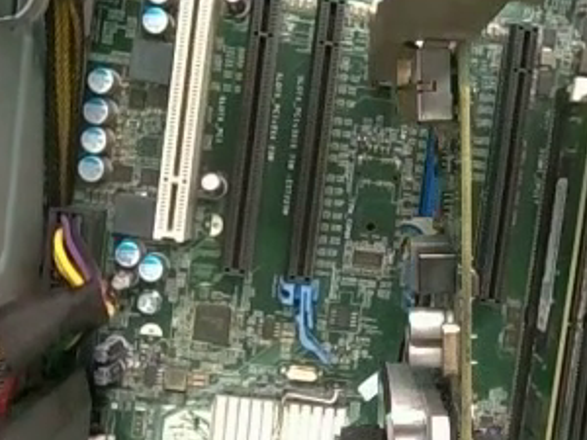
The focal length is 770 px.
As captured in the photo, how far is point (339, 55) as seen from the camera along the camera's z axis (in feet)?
0.807

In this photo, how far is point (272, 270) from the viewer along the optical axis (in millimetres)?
253

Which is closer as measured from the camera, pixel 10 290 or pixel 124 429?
pixel 10 290

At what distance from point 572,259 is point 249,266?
0.340 ft

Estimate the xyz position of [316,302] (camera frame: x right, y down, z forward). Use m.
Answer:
(0.008, 0.027, 0.251)

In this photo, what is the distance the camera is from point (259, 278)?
9.96 inches

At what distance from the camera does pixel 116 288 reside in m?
0.243

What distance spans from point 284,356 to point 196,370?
0.095 feet

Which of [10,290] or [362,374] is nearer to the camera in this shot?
[10,290]

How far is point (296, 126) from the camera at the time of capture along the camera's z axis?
9.78 inches

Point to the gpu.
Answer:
(462, 245)

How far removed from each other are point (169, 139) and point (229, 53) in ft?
0.115

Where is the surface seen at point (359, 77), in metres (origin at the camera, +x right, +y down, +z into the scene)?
(0.021, -0.046, 0.247)

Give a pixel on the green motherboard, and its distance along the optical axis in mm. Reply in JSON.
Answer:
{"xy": [361, 206], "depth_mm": 250}

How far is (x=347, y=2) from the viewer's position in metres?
0.240

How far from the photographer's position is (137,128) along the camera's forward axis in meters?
0.251

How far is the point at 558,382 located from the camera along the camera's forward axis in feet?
0.795

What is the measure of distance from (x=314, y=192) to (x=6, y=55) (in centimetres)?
9.4

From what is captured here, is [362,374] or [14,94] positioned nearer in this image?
[14,94]
